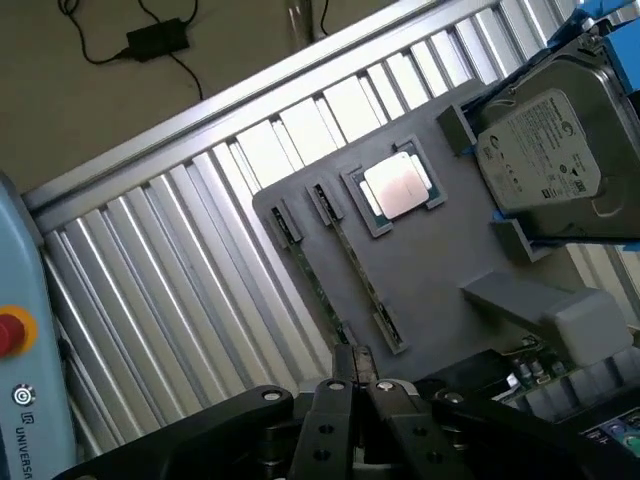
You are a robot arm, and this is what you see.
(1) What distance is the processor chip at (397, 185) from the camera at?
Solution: Its depth is about 299 millimetres.
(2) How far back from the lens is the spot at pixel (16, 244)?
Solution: Somewhere near 283 millimetres.
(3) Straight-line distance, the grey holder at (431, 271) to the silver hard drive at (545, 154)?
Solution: Close to 124 millimetres.
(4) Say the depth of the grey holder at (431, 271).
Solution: Around 314 millimetres.
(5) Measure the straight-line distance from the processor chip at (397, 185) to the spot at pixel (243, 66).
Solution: Around 1044 millimetres, point to point.
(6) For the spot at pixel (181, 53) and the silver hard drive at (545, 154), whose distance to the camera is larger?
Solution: It would be the spot at pixel (181, 53).
